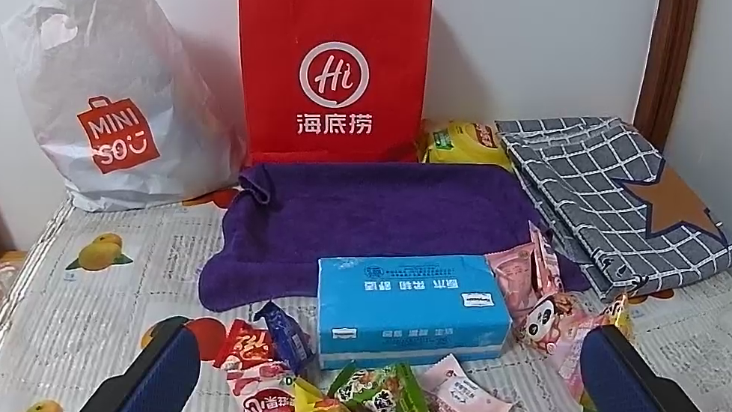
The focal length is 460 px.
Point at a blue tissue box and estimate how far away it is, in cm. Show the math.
Position in the image: (381, 310)
Edge pixels: (318, 313), (507, 310)
Size in pixels = sqrt((507 - 318)^2 + (313 - 310)^2) = 189 px
True size: about 15.2 cm
Depth = focal length * true size / size in pixels = 460 * 15.2 / 189 = 37.0 cm
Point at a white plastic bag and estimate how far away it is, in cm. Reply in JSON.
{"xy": [119, 107], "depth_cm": 45.7}
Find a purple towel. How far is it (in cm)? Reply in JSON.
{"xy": [293, 215], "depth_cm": 54.9}
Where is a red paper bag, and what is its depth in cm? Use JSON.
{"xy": [334, 49], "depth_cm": 52.6}
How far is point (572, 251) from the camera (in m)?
0.496
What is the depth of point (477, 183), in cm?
61.2
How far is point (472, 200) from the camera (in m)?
0.593
